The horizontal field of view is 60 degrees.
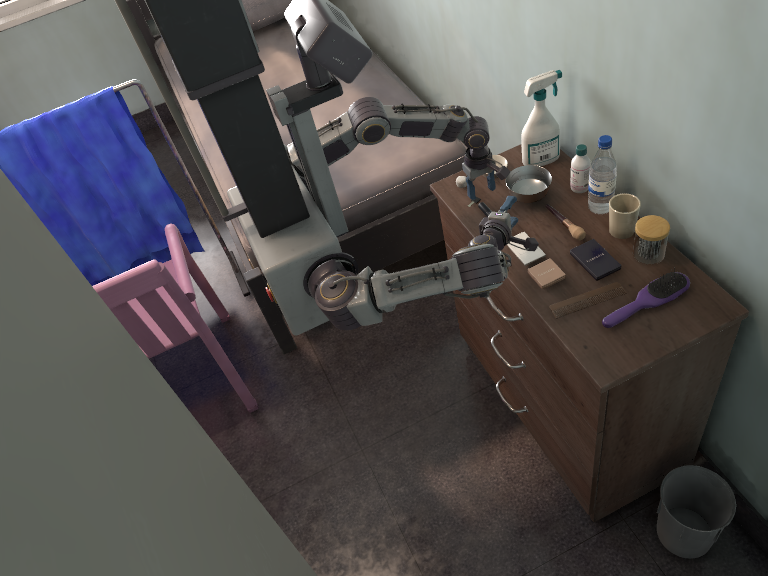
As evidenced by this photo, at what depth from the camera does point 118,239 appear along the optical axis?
2584 mm

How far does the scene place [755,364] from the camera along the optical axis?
5.029ft

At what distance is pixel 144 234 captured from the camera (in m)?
2.61

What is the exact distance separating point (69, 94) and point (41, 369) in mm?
3714

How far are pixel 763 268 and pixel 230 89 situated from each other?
3.620 feet

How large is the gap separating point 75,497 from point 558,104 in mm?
1737

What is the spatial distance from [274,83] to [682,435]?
2.18 m

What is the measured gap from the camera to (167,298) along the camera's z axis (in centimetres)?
232.9

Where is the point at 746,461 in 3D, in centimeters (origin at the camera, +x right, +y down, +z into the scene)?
(94.8, 45.4, 174.7)

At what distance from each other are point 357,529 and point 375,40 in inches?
86.61

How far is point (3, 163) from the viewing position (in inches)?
87.24

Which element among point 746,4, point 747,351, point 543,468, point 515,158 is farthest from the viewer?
point 543,468

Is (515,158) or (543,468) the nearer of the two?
(515,158)

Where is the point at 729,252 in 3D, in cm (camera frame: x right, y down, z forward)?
(74.8, -7.7, 144.6)

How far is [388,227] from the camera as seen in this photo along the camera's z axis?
7.927 ft

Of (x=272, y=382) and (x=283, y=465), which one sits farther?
(x=272, y=382)

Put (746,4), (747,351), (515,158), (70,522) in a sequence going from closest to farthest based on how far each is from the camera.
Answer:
(70,522)
(746,4)
(747,351)
(515,158)

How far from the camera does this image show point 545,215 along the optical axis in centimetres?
175.1

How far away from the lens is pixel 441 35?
2396mm

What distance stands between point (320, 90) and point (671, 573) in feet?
5.25

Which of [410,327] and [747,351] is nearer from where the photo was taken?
[747,351]

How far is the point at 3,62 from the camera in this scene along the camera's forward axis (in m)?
3.38

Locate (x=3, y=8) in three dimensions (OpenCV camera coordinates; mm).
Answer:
(-1881, -1382, 3303)
